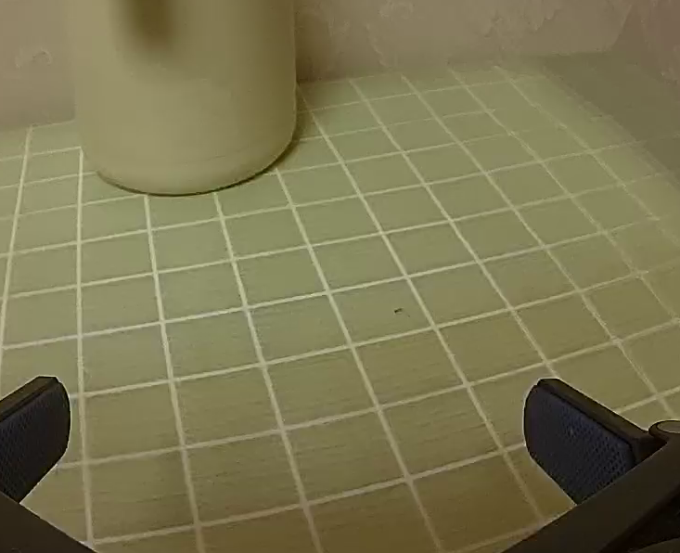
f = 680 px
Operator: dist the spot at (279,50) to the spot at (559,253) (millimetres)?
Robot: around 181mm
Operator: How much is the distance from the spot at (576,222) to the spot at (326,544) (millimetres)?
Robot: around 226mm
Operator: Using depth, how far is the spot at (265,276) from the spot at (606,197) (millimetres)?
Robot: around 202mm
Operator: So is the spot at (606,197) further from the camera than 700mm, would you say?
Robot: nope
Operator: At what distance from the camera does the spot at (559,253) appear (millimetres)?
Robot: around 343mm
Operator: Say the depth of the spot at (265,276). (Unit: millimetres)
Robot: around 328mm
